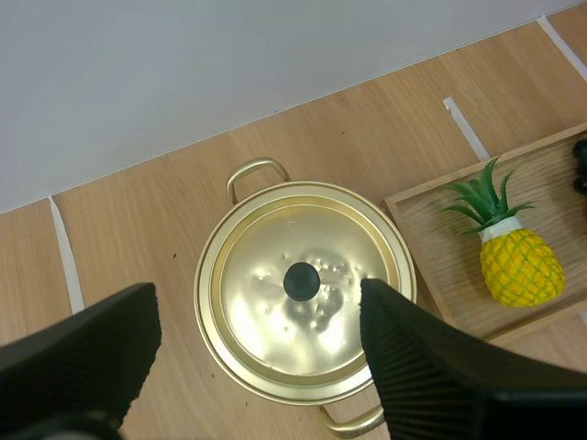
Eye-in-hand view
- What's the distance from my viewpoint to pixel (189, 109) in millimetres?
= 352
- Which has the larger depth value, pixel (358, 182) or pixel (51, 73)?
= pixel (358, 182)
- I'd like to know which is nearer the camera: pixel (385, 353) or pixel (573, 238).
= pixel (385, 353)
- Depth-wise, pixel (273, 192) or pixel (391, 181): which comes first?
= pixel (273, 192)
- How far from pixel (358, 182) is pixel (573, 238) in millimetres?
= 216
